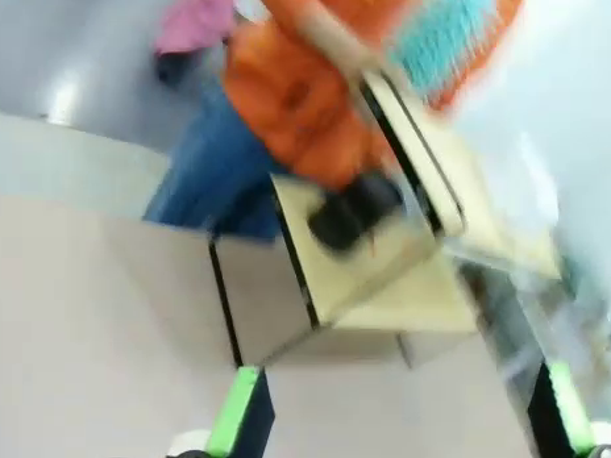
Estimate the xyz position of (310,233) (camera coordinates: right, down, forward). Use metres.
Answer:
(0.006, 0.006, 0.587)

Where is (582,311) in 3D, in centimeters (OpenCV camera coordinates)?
(152.8, 45.1, 231.0)

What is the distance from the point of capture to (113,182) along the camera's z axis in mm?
1556

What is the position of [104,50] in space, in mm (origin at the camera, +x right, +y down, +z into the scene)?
(-900, -791, 1903)

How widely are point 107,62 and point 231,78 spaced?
1.27 meters

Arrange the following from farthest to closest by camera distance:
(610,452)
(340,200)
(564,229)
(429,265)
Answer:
(564,229) → (429,265) → (340,200) → (610,452)

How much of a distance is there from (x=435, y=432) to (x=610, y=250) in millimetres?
3066

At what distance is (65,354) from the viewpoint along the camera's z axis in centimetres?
44.9

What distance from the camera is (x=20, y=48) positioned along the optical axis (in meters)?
1.55

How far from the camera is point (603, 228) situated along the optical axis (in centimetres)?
312.9

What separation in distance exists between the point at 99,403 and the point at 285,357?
292mm

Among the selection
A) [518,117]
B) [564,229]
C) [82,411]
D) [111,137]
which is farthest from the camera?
[564,229]

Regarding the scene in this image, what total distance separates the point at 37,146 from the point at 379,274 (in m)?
1.30

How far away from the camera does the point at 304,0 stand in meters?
0.71

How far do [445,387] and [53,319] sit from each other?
0.74m

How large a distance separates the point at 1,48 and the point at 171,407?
1679 mm

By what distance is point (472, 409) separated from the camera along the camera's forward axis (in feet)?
3.02

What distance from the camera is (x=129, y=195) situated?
157.6 centimetres

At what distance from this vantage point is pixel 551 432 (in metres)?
0.10

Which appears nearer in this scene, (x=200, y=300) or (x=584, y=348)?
(x=200, y=300)

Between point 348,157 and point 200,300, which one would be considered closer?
point 200,300

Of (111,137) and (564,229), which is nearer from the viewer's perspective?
(111,137)

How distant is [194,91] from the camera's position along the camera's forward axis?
2.17m
